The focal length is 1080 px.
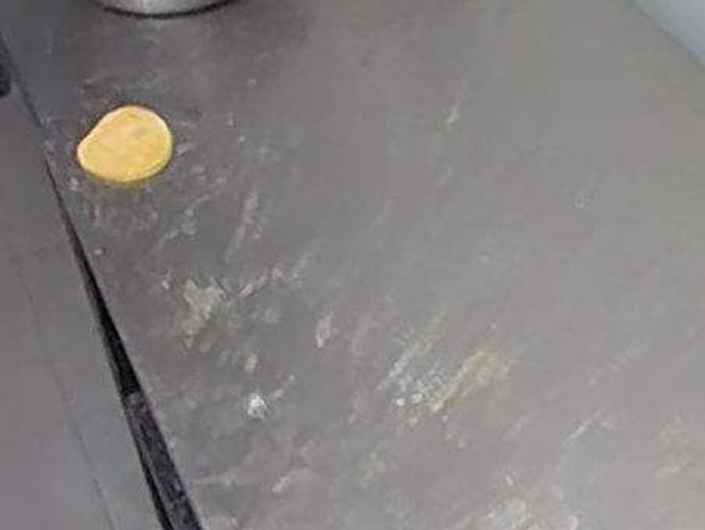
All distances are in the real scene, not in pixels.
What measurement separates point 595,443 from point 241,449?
25.3cm

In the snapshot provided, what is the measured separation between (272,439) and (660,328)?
0.309m

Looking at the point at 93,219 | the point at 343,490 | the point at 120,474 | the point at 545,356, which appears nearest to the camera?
the point at 343,490

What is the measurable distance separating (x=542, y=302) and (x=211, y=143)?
33.9 cm

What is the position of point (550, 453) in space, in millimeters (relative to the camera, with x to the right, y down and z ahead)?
(140, 133, 755)

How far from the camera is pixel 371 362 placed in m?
0.820

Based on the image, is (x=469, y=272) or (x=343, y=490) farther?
(x=469, y=272)

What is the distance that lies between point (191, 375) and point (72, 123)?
0.345 m

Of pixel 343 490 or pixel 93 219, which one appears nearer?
pixel 343 490

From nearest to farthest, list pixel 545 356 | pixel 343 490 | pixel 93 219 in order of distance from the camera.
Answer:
pixel 343 490, pixel 545 356, pixel 93 219

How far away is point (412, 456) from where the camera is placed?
754 millimetres

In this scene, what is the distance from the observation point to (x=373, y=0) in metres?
1.133

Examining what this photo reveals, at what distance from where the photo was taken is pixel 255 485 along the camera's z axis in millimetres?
745

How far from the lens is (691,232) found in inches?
35.00

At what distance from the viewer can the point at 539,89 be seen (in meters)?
1.011

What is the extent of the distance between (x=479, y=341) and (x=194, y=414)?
0.222 metres

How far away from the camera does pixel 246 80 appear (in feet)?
3.426

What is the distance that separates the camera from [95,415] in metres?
1.680

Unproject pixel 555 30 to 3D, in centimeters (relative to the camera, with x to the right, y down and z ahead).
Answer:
(19.6, -22.5, 105.6)

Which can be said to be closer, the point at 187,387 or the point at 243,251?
the point at 187,387

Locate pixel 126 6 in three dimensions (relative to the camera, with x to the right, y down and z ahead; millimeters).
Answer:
(-229, -260, 1112)

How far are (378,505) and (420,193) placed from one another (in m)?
0.310

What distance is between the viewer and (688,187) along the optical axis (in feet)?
3.062
